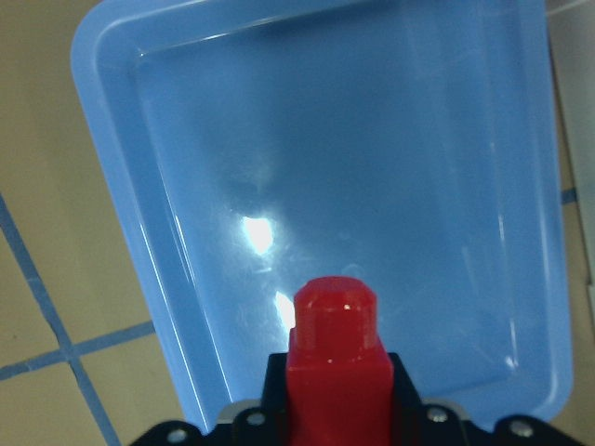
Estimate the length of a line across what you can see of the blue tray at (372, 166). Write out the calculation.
True span ≈ 27.0 cm
Edge pixels: (118, 216), (560, 211)
Span in pixels = √((560 − 118)² + (216 − 211)²) = 442 px
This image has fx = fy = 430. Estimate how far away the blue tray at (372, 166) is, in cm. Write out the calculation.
Depth = focal length × true span / span in pixels = 430 × 27.0 / 442 = 26.3 cm
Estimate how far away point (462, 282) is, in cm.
30.4
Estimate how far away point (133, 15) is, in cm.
24.1
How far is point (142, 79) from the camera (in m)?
0.265
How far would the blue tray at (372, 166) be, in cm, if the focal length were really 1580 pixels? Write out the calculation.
Depth = focal length × true span / span in pixels = 1580 × 27.0 / 442 = 96.5 cm
